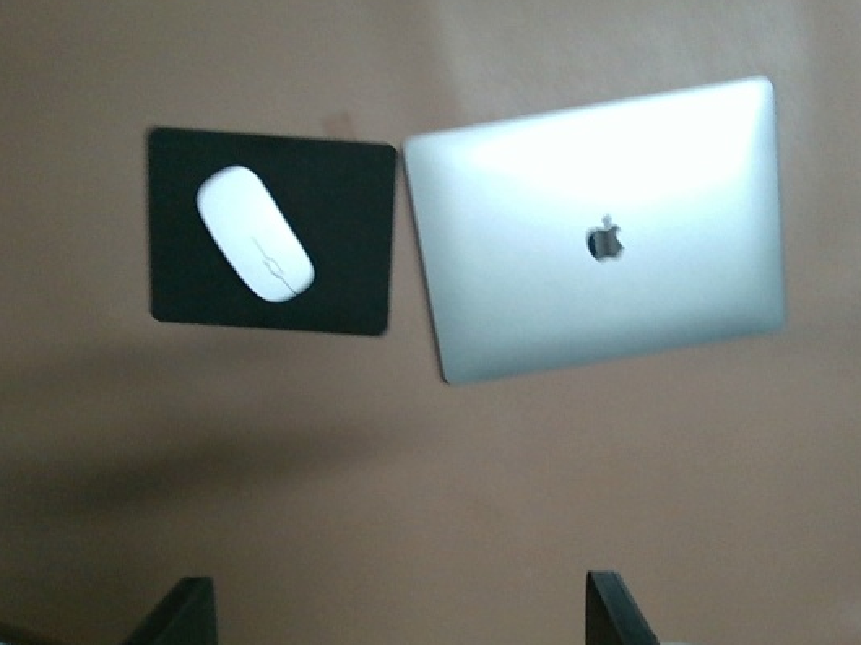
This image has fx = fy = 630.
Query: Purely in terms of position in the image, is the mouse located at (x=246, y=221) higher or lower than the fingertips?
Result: higher
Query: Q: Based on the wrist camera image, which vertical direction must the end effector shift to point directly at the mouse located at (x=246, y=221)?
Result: up
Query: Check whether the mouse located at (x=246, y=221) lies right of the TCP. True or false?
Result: false
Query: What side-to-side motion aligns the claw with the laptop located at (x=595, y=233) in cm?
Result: right by 13.7 cm
